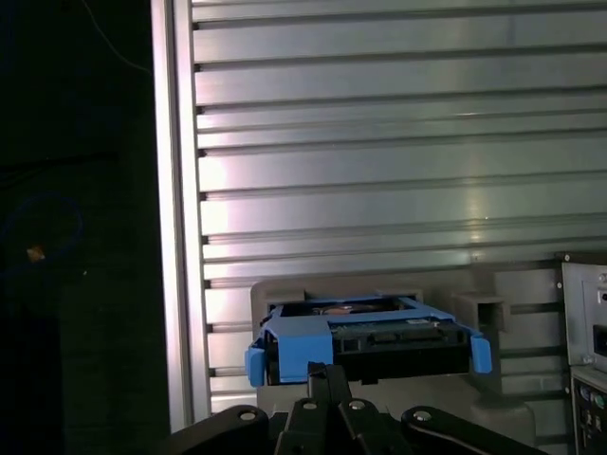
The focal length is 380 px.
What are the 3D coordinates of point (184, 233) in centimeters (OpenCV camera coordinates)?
(-10.9, 0.1, 34.1)

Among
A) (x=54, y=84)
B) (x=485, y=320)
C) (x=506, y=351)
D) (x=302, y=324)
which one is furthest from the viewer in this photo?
(x=54, y=84)

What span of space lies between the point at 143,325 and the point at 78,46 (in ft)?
2.96

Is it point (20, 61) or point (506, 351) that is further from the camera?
point (20, 61)

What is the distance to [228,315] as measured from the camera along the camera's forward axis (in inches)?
13.29

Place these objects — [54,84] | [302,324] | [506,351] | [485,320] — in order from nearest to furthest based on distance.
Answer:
[302,324] → [485,320] → [506,351] → [54,84]

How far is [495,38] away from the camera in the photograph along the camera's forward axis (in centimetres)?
34.7

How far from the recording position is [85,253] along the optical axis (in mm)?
1155

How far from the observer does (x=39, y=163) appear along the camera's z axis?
106.0 cm

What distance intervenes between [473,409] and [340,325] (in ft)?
0.28

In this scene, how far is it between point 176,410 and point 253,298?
0.404 feet

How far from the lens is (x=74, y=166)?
1161 millimetres

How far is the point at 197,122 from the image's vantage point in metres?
0.34

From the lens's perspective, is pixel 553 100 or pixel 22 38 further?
pixel 22 38

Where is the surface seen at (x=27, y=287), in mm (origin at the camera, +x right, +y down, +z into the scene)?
(-855, 172, 1146)

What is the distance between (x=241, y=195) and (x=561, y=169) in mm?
298

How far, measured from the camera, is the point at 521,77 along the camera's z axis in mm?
347

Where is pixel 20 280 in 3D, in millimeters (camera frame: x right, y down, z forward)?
(-876, 148, 1146)

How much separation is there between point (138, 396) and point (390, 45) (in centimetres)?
120.4

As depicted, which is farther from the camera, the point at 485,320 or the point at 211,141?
the point at 211,141

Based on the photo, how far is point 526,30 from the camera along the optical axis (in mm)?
347

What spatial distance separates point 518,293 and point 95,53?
4.415ft

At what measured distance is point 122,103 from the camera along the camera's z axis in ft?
3.83
